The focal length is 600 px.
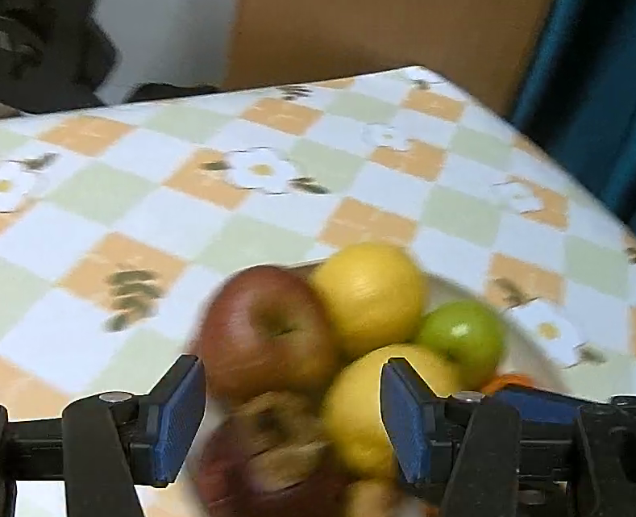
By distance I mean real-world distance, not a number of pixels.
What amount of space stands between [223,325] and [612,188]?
50.7 cm

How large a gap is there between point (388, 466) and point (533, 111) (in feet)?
1.73

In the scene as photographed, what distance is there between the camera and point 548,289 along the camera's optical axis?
388 mm

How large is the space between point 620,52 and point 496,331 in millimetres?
443

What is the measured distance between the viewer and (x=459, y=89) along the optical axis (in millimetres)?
602

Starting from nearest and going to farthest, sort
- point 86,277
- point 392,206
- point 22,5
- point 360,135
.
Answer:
point 86,277 → point 392,206 → point 360,135 → point 22,5

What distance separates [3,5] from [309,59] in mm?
483

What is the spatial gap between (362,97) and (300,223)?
0.21 meters

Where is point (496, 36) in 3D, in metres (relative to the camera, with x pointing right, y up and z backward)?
(0.191, 0.232, -0.590)

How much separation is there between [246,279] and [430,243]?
0.589ft

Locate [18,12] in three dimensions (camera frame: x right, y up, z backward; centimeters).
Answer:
(-51.2, 41.9, -88.4)

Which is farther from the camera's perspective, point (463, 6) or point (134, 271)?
point (463, 6)

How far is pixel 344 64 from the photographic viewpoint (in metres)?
0.62

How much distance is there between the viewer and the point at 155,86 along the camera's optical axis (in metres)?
1.26

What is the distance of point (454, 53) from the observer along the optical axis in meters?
0.61

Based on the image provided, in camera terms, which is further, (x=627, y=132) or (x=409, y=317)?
(x=627, y=132)

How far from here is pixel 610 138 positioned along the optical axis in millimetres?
599

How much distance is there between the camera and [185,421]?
120 mm

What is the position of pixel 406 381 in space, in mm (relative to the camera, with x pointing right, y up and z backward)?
(20, -28, -135)

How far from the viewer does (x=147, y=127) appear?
43.9cm

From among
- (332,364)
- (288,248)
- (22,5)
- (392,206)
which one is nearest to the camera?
(332,364)

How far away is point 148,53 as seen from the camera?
1.21 metres

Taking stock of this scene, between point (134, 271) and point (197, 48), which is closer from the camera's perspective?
point (134, 271)
